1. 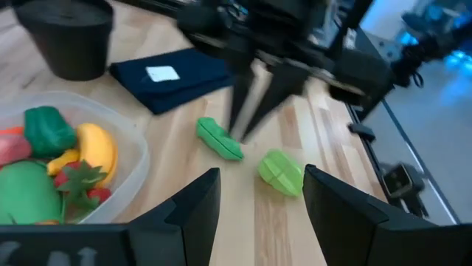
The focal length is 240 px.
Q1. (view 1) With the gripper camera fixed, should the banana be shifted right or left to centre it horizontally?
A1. right

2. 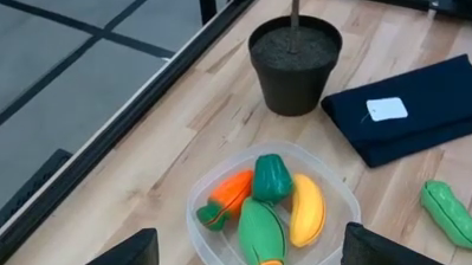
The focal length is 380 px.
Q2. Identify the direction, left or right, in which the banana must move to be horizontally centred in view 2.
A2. left

